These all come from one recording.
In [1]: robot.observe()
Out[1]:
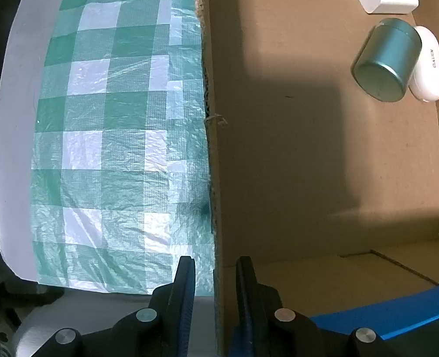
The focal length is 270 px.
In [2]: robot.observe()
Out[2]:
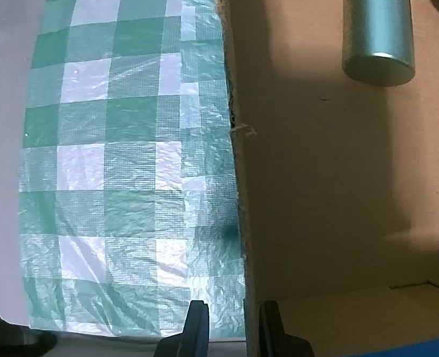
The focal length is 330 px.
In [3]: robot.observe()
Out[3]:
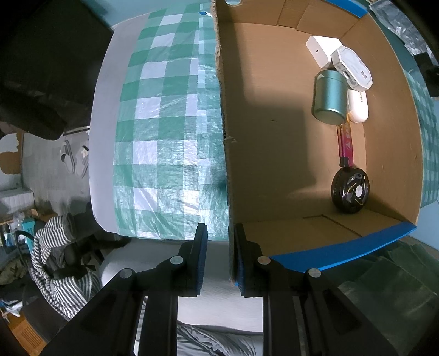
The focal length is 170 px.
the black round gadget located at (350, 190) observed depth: 15.6 cm
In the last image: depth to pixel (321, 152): 17.8 cm
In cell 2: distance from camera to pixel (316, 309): 15.7 cm
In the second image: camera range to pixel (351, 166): 18.4 cm
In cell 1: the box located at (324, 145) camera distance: 18.1 cm
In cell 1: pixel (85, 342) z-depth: 6.4 cm
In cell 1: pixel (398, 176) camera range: 18.3 cm
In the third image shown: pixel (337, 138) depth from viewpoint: 17.5 cm
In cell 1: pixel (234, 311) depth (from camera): 11.0 cm
